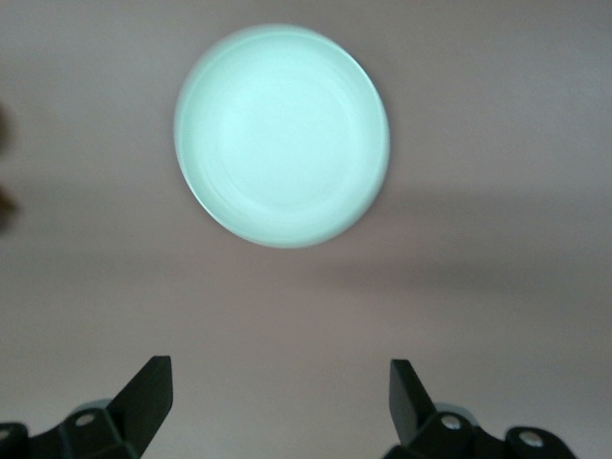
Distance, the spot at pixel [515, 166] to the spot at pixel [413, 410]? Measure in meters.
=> 0.384 meters
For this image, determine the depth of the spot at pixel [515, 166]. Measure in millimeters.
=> 415 millimeters
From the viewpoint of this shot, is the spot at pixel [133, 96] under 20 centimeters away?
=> no
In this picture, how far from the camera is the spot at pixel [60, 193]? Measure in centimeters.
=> 45.2 centimeters
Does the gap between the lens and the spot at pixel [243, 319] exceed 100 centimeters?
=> no
